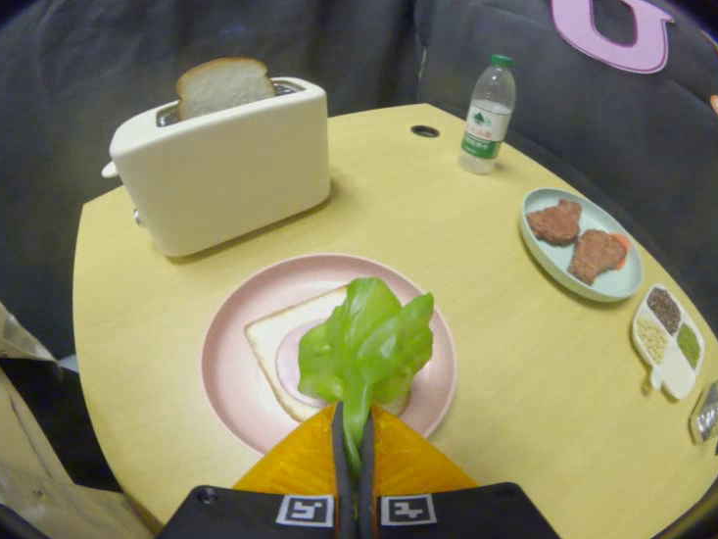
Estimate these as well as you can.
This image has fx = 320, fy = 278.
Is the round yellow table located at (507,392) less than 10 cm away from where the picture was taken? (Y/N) N.
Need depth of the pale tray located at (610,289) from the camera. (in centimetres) Approximately 31.6 cm.
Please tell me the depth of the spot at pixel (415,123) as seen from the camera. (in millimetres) Approximately 590 mm.
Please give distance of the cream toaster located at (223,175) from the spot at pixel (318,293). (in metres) Approximately 0.158 m.
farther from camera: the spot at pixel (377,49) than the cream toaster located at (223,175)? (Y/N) Y.
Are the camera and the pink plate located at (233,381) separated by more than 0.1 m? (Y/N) Y.
